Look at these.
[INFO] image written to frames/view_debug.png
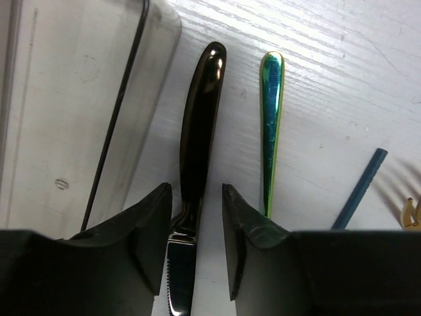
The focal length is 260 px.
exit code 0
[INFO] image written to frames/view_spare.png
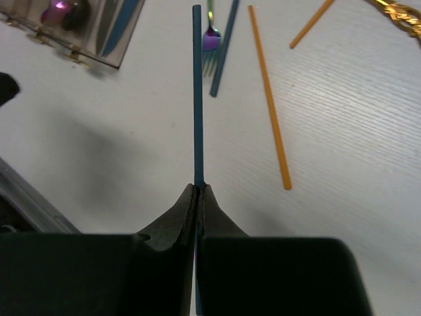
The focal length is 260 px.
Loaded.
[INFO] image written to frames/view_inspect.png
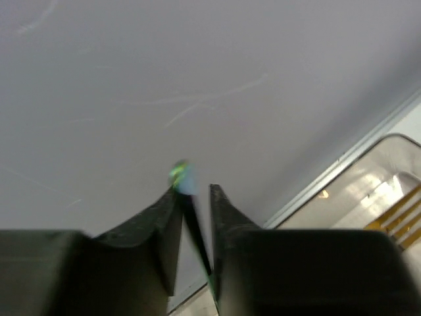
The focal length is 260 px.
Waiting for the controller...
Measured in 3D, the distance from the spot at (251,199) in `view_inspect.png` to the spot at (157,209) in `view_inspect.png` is 0.166m.
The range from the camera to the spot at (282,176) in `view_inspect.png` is 0.261m.
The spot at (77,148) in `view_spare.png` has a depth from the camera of 0.376m.
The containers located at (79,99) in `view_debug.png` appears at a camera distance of 0.135m.
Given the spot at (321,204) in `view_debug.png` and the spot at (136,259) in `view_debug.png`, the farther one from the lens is the spot at (321,204) in `view_debug.png`.
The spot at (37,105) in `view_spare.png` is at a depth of 0.416m.
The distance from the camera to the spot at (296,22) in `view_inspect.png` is 0.170m.
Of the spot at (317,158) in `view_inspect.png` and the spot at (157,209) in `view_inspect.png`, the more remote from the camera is the spot at (317,158) in `view_inspect.png`.
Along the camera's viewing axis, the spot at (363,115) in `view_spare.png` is 0.220m out.
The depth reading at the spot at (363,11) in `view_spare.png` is 0.220m.
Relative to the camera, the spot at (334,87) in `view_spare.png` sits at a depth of 0.230m.
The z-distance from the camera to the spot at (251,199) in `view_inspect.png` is 0.268m.
